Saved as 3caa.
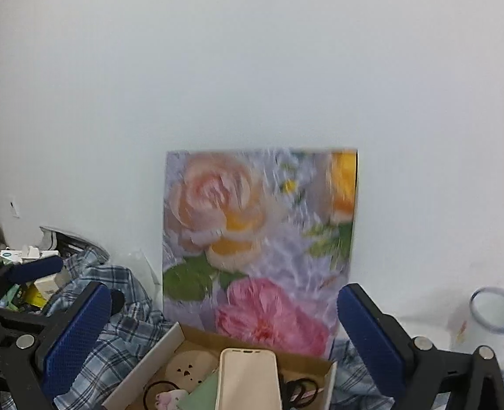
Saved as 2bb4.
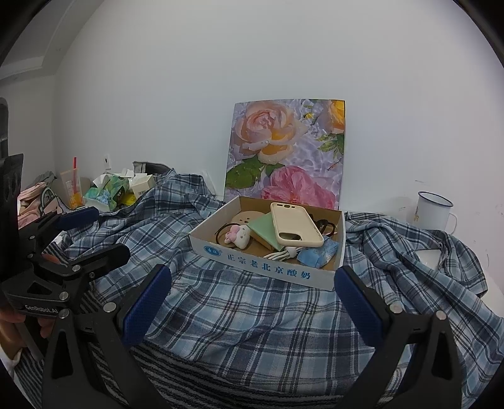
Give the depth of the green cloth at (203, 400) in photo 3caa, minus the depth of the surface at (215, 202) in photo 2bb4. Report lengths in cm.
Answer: -22.5
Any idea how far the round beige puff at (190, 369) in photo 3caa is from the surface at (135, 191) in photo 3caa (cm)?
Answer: 35.5
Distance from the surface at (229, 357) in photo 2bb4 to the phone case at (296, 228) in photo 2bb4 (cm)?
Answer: 21.7
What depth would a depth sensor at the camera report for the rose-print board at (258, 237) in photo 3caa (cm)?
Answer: 37.0
